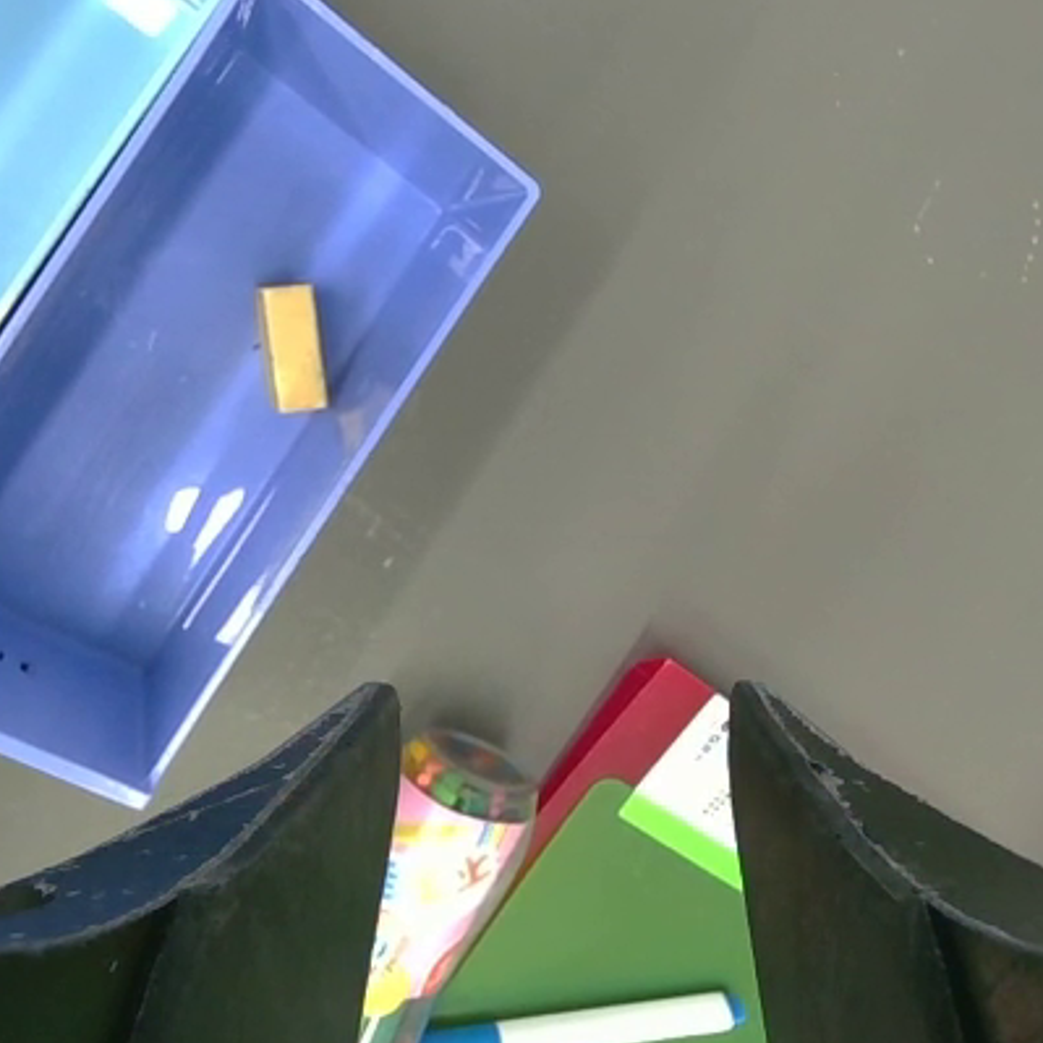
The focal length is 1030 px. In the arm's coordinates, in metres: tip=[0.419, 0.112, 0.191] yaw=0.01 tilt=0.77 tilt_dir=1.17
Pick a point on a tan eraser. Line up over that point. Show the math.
Tan eraser: at (288, 320)
Where the gripper would land: (360, 531)
Offset right in the image ≈ -0.021 m
Offset up in the image ≈ 0.060 m
Image right, in the arm's axes = (cos(yaw), sin(yaw)) = (cos(0.01), sin(0.01)) = (1.000, 0.010)
Image up, in the arm's axes = (-sin(yaw), cos(yaw)) = (-0.010, 1.000)
Move = offset right · image right + offset up · image up = -0.021 · (1.000, 0.010) + 0.060 · (-0.010, 1.000) = (-0.022, 0.060) m
Goal = tip + move = (0.419, 0.112) + (-0.022, 0.060) = (0.397, 0.172) m
Length of the move = √((-0.022)² + 0.060²) = 0.064 m
Lined up to begin with (within 0.02 m)? 0.064 ≥ 0.02, so no
